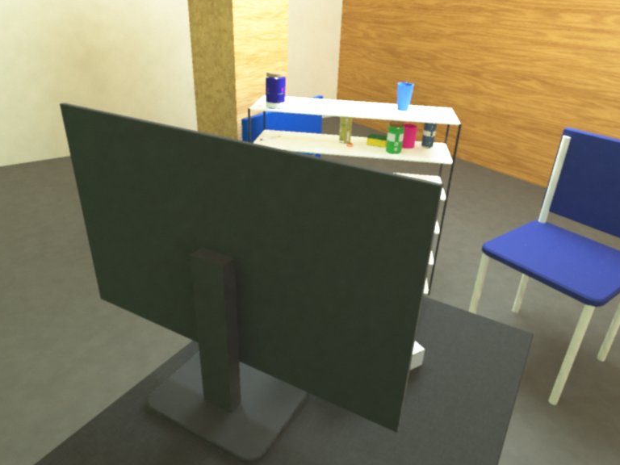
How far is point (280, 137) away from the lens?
2142mm

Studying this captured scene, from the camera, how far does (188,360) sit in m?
0.838

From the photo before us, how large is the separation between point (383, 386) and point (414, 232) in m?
0.221

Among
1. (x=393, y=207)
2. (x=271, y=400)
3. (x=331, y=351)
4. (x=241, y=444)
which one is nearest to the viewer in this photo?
(x=393, y=207)

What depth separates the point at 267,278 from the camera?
606 mm

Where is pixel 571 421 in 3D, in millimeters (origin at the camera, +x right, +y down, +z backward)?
(899, 647, -1585)

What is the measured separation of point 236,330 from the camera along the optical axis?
26.46 inches

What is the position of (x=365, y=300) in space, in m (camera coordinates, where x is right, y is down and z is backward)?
(0.065, 0.080, -0.541)

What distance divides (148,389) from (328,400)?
1.069 feet

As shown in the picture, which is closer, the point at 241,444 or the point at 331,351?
the point at 331,351

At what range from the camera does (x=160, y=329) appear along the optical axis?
193.0cm

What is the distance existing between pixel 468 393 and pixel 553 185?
1328 mm

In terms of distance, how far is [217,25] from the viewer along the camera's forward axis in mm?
2313

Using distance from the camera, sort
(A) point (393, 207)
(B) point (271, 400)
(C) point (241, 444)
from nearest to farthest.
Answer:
(A) point (393, 207) → (C) point (241, 444) → (B) point (271, 400)

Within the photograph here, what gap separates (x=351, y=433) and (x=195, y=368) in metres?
0.288

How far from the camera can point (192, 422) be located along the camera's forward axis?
0.709 m

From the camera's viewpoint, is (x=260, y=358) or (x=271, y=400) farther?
(x=271, y=400)

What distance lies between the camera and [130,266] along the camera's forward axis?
74.7 centimetres

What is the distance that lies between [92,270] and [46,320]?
0.386 m

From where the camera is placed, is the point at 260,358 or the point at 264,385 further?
the point at 264,385

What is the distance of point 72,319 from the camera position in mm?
1971

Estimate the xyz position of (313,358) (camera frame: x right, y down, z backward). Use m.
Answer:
(0.005, 0.170, -0.624)

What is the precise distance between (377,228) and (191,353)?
514 mm
